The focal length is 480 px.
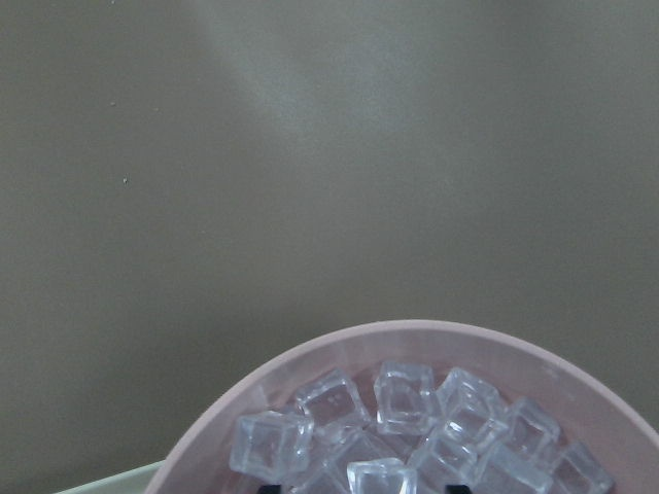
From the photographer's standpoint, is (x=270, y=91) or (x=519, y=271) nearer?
(x=519, y=271)

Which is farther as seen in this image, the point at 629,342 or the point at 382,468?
the point at 629,342

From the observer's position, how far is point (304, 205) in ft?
0.97

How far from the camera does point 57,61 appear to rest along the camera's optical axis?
12.70 inches

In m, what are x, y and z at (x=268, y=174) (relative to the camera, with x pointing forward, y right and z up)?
(0.301, -0.039, 0.047)

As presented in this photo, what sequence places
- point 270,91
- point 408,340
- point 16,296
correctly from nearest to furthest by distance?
point 408,340, point 16,296, point 270,91

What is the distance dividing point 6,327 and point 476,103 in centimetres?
31.8

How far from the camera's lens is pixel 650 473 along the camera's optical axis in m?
0.17

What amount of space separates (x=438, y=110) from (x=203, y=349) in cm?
21.4

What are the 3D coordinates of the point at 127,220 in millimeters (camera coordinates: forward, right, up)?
(286, -121, 17)

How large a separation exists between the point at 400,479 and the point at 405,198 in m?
0.17

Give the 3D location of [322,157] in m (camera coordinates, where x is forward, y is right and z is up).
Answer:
(0.306, -0.005, 0.059)

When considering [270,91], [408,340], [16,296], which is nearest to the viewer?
[408,340]

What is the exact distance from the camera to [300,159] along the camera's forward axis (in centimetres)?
30.5

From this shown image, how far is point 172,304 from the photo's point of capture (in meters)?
0.27

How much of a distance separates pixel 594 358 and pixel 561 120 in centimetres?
15.8

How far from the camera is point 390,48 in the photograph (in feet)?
1.11

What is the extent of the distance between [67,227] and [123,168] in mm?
49

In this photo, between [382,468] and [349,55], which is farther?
[349,55]

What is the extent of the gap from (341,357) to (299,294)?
0.317ft

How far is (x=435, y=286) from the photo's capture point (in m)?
0.28

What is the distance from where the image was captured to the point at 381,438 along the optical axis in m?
0.19

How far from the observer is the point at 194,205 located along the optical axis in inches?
11.48
